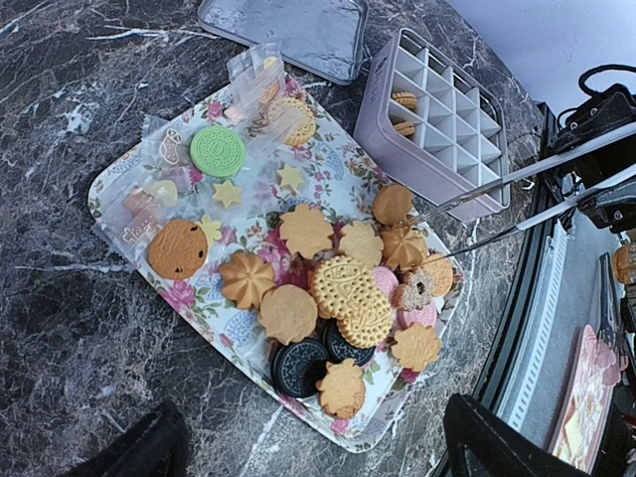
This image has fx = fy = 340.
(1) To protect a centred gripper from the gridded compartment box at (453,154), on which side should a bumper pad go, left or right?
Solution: right
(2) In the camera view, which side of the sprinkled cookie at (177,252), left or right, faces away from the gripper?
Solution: left
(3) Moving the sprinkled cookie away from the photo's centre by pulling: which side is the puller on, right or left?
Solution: left
